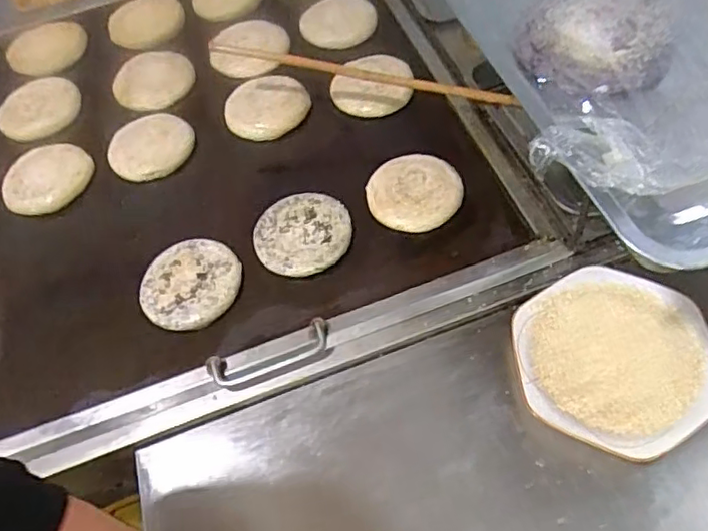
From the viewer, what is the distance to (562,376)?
64.3cm

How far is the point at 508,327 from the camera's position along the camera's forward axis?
714mm

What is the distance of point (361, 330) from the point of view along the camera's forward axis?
0.72m

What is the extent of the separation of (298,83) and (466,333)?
1.861 ft

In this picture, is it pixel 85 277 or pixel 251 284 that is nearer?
pixel 251 284

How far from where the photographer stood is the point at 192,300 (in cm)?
76.6

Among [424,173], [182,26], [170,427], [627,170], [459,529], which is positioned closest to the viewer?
[627,170]

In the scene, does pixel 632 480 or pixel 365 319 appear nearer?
pixel 632 480

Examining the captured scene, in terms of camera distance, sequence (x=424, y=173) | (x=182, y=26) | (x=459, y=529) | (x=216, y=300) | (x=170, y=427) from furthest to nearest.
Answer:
1. (x=182, y=26)
2. (x=424, y=173)
3. (x=216, y=300)
4. (x=170, y=427)
5. (x=459, y=529)

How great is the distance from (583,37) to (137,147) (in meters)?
0.68

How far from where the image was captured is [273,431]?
2.222 ft

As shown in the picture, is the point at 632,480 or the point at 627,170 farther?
the point at 632,480

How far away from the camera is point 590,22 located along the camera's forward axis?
501mm

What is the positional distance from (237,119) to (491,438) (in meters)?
0.61

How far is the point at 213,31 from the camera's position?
3.215 ft

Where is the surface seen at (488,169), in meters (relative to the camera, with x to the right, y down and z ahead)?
(0.188, -0.133, 0.845)

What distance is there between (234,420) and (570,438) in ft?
1.19

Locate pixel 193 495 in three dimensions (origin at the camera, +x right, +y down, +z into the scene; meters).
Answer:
(-0.163, 0.234, 0.636)

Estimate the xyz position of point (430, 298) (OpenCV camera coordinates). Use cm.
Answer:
(9.1, 3.9, 72.5)

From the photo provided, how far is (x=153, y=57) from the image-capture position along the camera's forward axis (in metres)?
1.02

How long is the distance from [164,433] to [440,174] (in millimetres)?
481

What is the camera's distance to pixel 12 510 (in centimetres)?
39.0

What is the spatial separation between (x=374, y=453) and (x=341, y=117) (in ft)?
1.95
